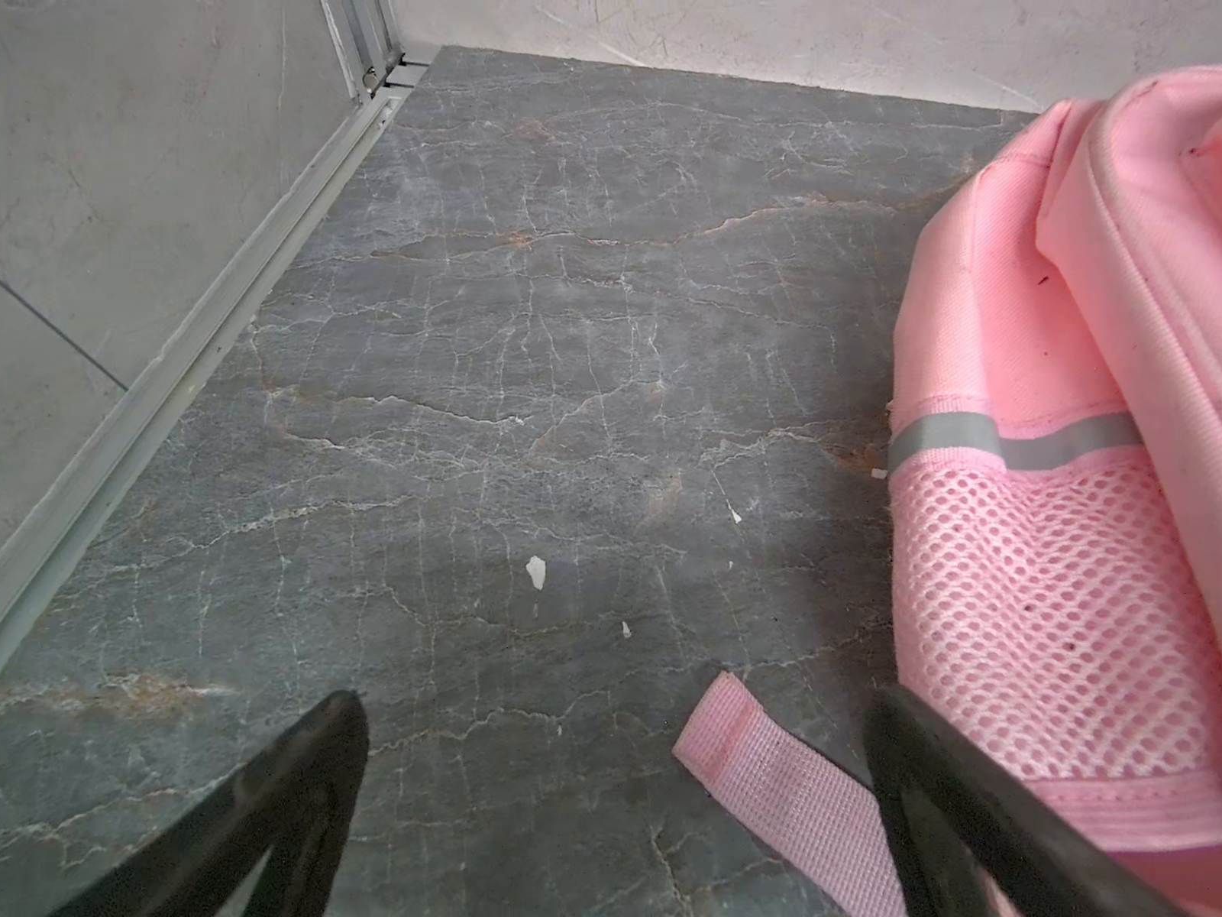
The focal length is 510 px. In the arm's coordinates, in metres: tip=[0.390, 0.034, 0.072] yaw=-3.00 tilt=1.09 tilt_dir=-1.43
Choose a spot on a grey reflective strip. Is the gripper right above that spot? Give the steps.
Grey reflective strip: at (1011, 450)
Going straight down, the gripper lands at: (610, 765)
Offset right in the image ≈ 0.102 m
Offset up in the image ≈ 0.059 m
Image right, in the arm's axes = (cos(yaw), sin(yaw)) = (cos(-3.00), sin(-3.00)) = (-0.990, -0.141)
Image up, in the arm's axes = (-sin(yaw), cos(yaw)) = (0.141, -0.990)
Move = offset right · image right + offset up · image up = 0.102 · (-0.990, -0.141) + 0.059 · (0.141, -0.990) = (-0.093, -0.073) m
Target = tip + move = (0.390, 0.034) + (-0.093, -0.073) = (0.297, -0.039) m
Length of the move = √((-0.093)² + (-0.073)²) = 0.118 m
Lined up (within 0.02 m)? 0.118 ≥ 0.02, so no
